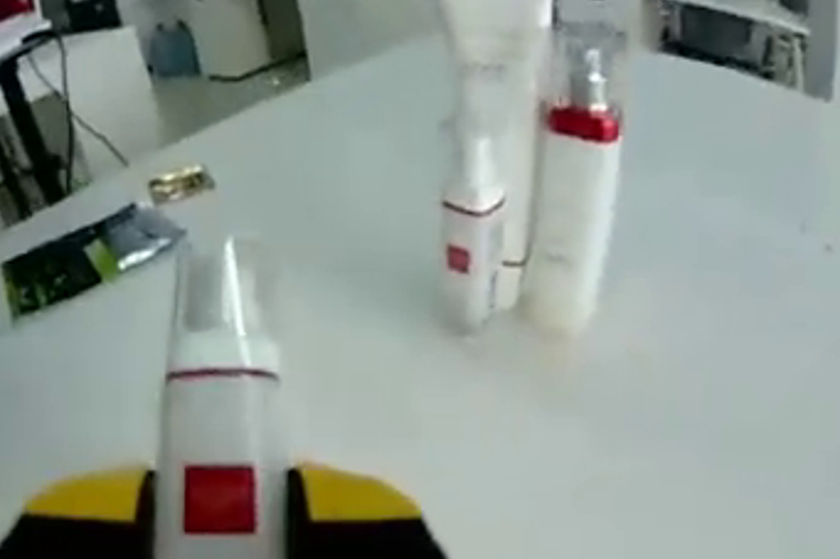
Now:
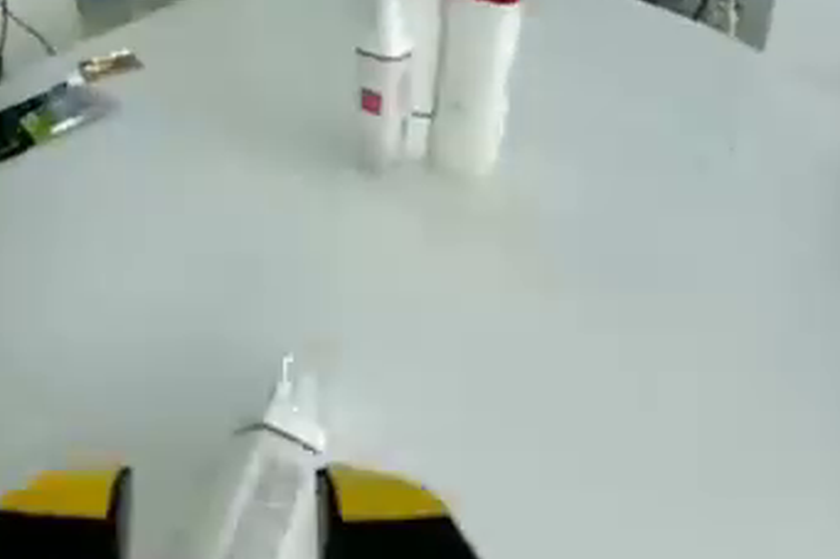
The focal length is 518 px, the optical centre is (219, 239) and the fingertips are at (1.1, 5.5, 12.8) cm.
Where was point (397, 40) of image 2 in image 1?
[486, 188]
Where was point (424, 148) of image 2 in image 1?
[516, 299]
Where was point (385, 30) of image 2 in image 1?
[472, 175]
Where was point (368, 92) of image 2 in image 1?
[455, 248]
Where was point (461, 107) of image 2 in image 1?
[559, 259]
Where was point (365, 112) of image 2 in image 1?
[453, 270]
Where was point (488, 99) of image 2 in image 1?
[588, 249]
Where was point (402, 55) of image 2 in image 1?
[493, 207]
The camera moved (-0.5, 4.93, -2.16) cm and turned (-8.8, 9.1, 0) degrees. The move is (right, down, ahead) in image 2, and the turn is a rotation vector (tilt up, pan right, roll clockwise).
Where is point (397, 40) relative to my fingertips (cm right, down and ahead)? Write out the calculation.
Match in image 1: (486, 188)
Lens distortion: too large to triangulate
Depth by eye ~ 25.4 cm
Right of the camera ~ 9.6 cm
Down from the camera ~ -10.8 cm
Offset = (right, down, depth) - fingertips = (9.6, -10.8, 25.4) - (1.1, 5.5, 12.8) = (8.5, -16.3, 12.6) cm
Between the fingers? no
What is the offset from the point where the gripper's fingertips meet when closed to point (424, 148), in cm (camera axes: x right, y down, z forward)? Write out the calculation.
Match in image 1: (516, 299)
Lens distortion: too large to triangulate
Depth by eye ~ 31.7 cm
Right of the camera ~ 13.4 cm
Down from the camera ~ -6.0 cm
Offset = (right, down, depth) - fingertips = (13.4, -6.0, 31.7) - (1.1, 5.5, 12.8) = (12.3, -11.5, 18.9) cm
Between the fingers? no
